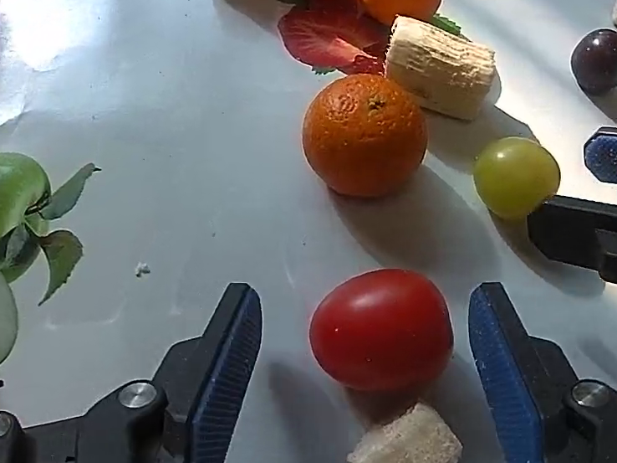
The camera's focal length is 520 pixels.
Prompt: Ignoring the half of the frame that the banana chunk is in, which half remains to look at, right or left?
Response: left

Prompt: For someone behind the camera facing the same way, is the banana chunk on their right-hand side?
Response: yes

